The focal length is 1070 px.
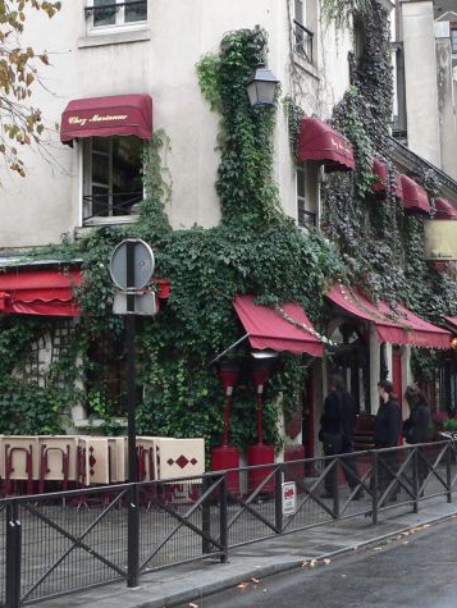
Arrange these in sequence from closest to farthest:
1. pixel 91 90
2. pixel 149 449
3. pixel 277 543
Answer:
pixel 277 543
pixel 149 449
pixel 91 90

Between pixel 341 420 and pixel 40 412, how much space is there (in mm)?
4277

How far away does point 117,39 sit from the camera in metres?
15.8

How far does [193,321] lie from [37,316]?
8.17 ft

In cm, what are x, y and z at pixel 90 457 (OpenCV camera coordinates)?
(-171, 190, 1334)

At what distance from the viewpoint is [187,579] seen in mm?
9213

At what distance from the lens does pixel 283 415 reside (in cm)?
1564

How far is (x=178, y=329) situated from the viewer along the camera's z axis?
48.6 ft

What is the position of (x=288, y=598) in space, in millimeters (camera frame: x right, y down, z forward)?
(480, 2343, 8592)

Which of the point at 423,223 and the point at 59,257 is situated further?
the point at 423,223

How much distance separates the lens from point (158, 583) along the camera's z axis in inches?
356

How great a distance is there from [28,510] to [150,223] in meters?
7.73

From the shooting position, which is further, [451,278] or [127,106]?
[451,278]

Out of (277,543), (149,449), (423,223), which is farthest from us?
(423,223)

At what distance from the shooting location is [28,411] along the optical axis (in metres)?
15.4

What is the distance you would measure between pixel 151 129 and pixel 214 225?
5.52ft

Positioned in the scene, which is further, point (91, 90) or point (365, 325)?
point (365, 325)

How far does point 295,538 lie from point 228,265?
14.8ft

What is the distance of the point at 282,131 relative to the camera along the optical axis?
52.1ft

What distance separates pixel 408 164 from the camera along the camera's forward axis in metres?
23.5

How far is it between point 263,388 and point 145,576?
6.02m

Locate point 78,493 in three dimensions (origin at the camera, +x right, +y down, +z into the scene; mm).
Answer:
(-1127, 1425, 8137)

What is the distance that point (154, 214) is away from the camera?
50.0 ft
